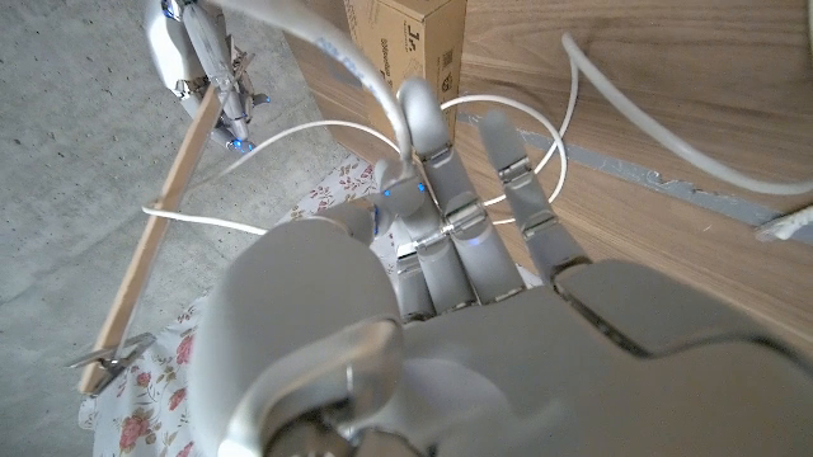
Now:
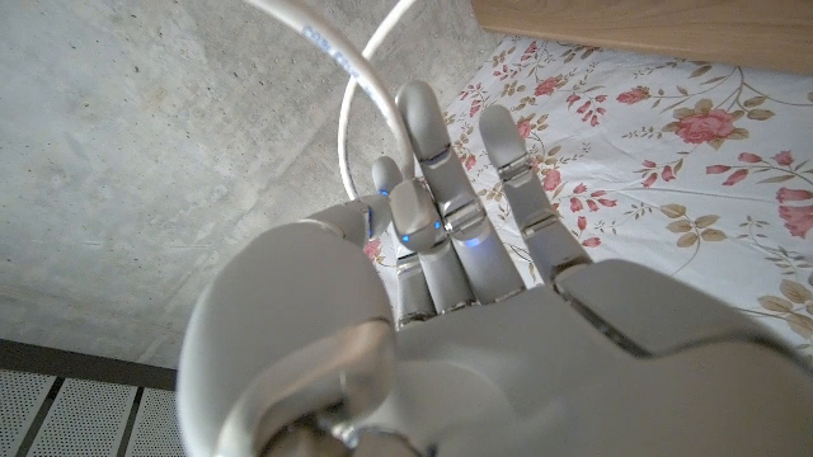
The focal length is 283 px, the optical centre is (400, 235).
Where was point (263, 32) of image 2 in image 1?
[71, 105]
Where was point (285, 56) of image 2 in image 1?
[102, 132]
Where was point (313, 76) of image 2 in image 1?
[142, 156]
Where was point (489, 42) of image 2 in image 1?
[341, 151]
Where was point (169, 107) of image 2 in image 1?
out of view
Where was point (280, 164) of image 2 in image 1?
[79, 242]
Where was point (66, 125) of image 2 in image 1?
out of view
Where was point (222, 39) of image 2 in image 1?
[0, 103]
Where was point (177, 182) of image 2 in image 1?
out of view
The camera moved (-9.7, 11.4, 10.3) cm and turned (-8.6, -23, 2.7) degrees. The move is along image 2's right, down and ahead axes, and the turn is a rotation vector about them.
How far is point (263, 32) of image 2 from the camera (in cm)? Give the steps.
In image 1: (71, 105)
Lens distortion: small, but non-square pixels can throw off triangulation
Depth by eye ≈ 66.2 cm
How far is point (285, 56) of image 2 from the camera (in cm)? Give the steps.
In image 1: (102, 132)
Lens distortion: small, but non-square pixels can throw off triangulation
Depth by eye ≈ 70.1 cm
